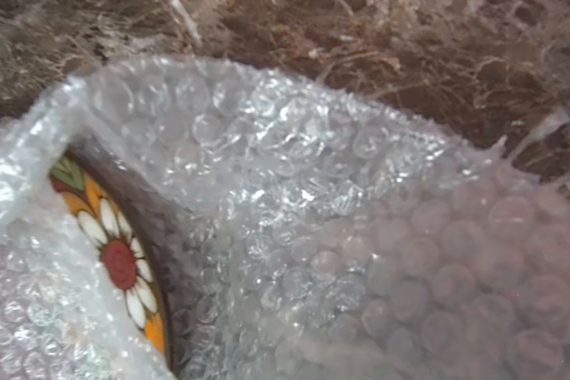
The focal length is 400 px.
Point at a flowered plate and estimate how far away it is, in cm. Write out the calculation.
Location: (119, 248)
Opposite edges: (106, 268), (144, 246)
Apparent size = sqrt((144 - 106)^2 + (268 - 246)^2) = 44 px
Actual size: about 1.5 cm
Distance = focal length * actual size / apparent size = 400 * 1.5 / 44 = 13.6 cm
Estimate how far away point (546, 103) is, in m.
0.136
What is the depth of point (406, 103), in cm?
14.3
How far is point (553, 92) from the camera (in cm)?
13.5
